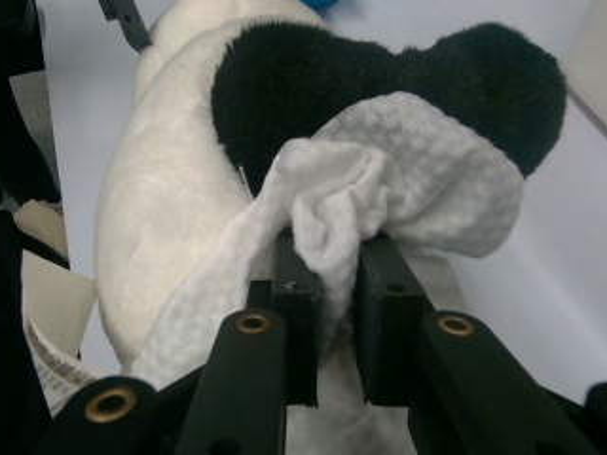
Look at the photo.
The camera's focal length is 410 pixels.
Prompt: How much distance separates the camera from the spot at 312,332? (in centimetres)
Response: about 7.6 centimetres

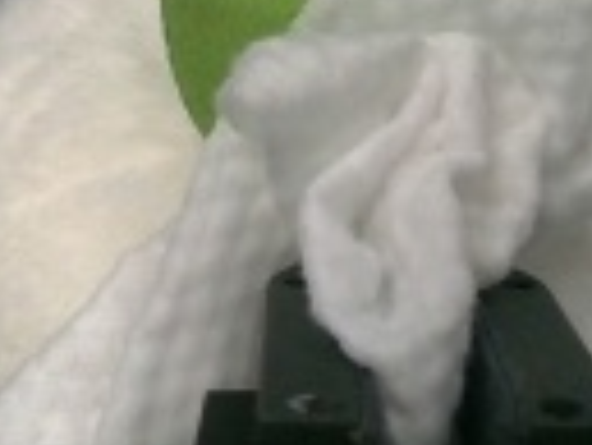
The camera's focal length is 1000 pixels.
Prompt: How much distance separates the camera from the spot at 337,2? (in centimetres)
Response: about 10.1 centimetres

